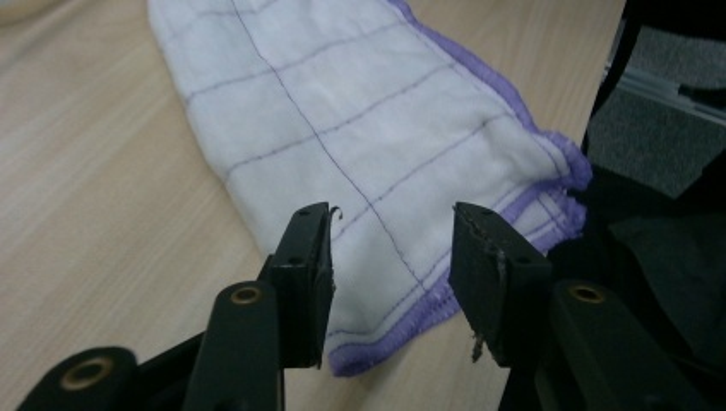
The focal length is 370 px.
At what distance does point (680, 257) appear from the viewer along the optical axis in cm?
25.8

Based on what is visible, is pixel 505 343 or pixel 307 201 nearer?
pixel 505 343

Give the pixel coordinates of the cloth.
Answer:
[360,129]

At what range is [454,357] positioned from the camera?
5.44 inches

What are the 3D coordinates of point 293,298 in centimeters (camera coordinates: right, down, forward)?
(-1.4, 1.8, 7.3)

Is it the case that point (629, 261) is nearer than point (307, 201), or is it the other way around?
point (307, 201)

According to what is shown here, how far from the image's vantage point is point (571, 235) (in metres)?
0.163

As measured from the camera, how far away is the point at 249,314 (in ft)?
0.207

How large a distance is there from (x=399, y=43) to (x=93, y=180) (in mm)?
169

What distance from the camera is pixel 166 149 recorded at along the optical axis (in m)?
0.171

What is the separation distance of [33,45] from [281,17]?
13.0 cm

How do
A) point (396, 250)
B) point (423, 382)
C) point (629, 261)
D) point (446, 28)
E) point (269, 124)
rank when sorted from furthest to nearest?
1. point (629, 261)
2. point (446, 28)
3. point (269, 124)
4. point (396, 250)
5. point (423, 382)

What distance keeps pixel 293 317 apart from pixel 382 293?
3.06 inches

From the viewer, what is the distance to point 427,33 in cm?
21.5

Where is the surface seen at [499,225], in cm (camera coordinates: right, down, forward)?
(3.2, 0.5, 8.8)

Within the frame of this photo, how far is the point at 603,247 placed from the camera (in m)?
0.274

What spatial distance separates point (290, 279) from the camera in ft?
0.238
